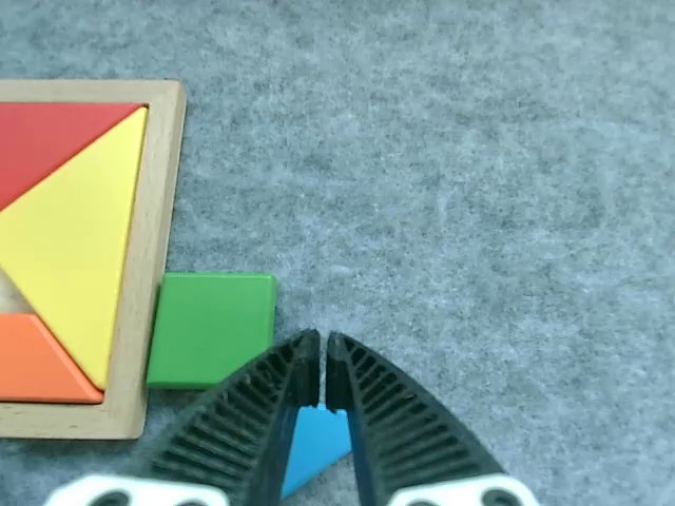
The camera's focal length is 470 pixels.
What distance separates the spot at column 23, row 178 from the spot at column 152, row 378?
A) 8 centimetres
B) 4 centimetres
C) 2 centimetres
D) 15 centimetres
A
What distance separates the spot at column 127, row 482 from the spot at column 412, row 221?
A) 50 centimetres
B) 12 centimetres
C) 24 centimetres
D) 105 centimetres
B
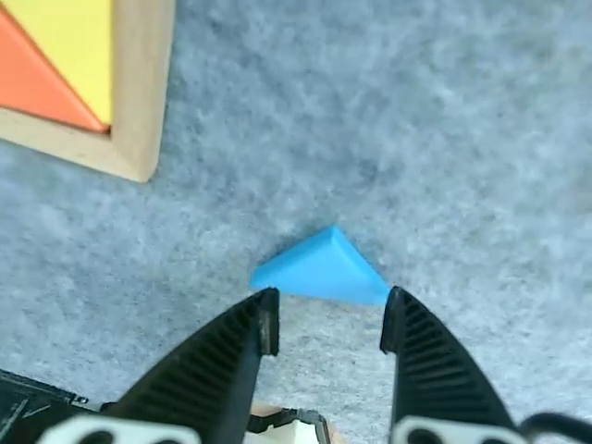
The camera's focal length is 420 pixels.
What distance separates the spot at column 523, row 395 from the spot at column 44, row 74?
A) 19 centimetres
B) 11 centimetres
A
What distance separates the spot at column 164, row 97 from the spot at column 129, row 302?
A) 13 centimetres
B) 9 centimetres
B
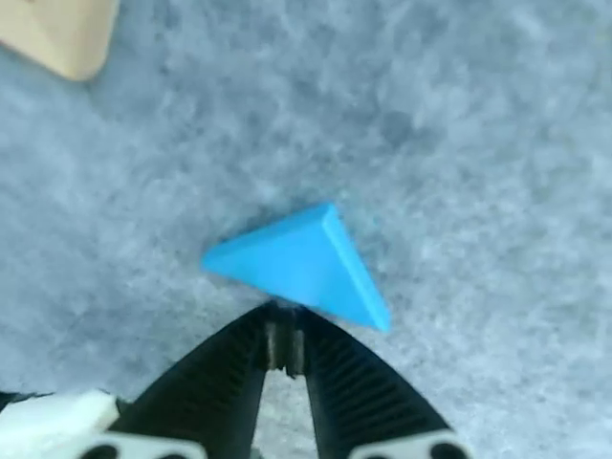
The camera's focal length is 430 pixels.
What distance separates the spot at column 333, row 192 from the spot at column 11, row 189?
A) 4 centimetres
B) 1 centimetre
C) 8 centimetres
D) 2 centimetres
C
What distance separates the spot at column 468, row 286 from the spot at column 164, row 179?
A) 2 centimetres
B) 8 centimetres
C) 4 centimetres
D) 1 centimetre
B
